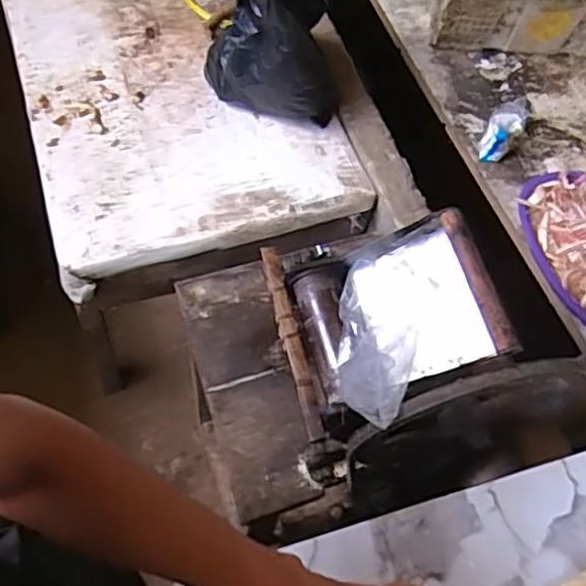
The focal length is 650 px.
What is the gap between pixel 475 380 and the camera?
1.938 ft

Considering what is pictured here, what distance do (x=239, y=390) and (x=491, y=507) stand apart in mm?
385

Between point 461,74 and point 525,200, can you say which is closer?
point 525,200

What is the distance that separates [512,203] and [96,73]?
2.659 ft

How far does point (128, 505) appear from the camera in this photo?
0.458 m

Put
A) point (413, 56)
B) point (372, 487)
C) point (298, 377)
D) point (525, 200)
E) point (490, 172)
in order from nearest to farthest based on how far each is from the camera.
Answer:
point (298, 377), point (372, 487), point (525, 200), point (490, 172), point (413, 56)

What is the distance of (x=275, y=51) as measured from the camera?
41.08 inches

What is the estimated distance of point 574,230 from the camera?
39.80 inches

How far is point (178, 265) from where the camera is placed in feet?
3.601

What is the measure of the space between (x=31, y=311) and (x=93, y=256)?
72.9 centimetres

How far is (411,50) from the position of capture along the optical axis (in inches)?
49.85

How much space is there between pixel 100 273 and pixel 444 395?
0.644 metres

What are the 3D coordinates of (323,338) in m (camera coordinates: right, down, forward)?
(0.033, 0.047, 0.724)

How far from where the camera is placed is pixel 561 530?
26.42 inches

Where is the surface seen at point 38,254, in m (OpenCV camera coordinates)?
(-0.634, -0.099, 1.630)

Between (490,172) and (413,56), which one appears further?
(413,56)

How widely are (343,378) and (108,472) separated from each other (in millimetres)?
287

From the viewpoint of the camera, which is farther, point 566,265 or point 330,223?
point 330,223

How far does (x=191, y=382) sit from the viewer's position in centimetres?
154.1

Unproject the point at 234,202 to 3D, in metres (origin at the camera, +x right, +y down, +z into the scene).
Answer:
(-0.100, -0.156, 1.099)

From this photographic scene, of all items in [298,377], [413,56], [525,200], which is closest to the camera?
[298,377]

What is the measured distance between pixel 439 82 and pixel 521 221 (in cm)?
36.8

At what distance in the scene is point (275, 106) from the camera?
1.154m
